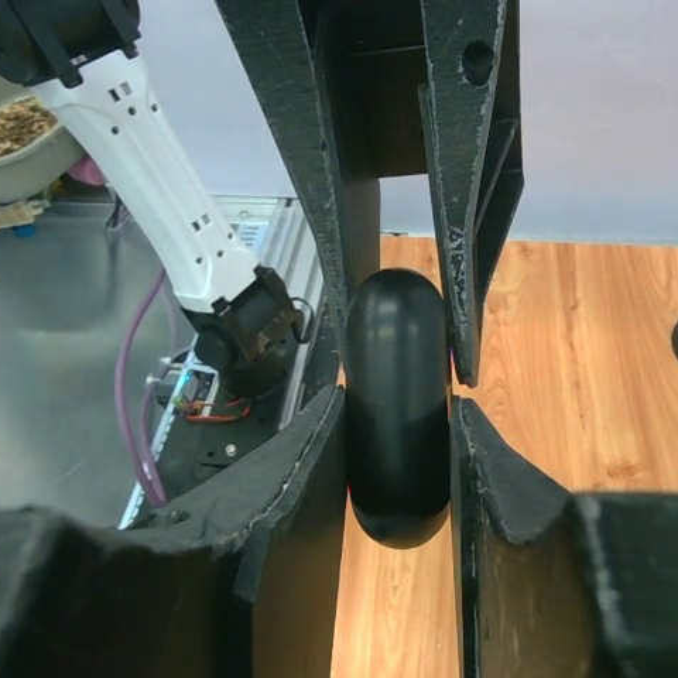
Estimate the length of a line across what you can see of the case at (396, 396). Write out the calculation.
True size: about 6.5 cm
Endpoints: (396, 269), (396, 548)
Size in the image = 548 - 269 = 279 px
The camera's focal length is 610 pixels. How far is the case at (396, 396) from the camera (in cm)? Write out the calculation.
Depth = focal length * true size / size in the image = 610 * 6.5 / 279 = 14.2 cm
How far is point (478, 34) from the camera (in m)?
0.14
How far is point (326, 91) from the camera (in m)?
0.15
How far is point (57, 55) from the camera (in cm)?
37.1
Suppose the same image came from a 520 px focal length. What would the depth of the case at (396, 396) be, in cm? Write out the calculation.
Depth = focal length * true size / size in the image = 520 * 6.5 / 279 = 12.1 cm
